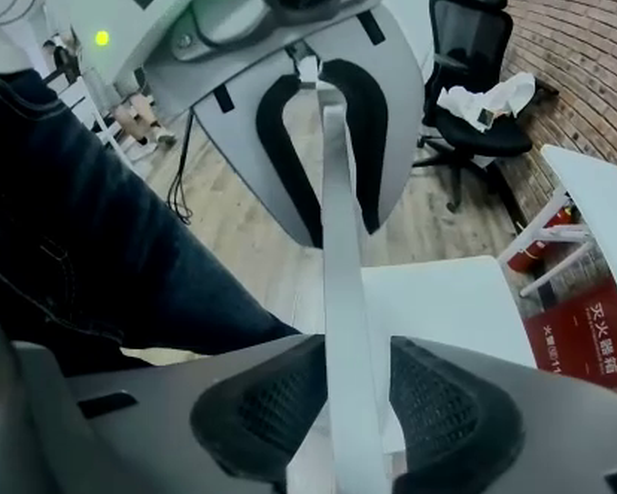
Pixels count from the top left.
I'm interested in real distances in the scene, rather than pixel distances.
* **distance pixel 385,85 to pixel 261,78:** 0.065 meters
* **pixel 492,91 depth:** 0.785 meters
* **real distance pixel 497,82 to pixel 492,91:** 0.107 meters
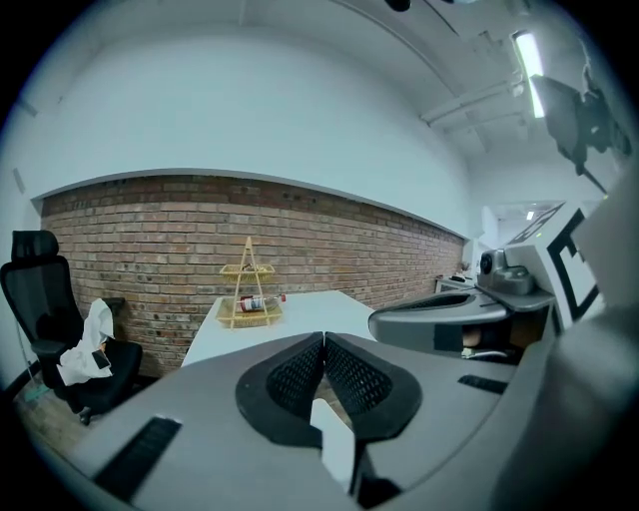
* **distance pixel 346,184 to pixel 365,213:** 0.328 meters
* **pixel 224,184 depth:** 0.710 meters
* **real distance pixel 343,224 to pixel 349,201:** 0.183 meters
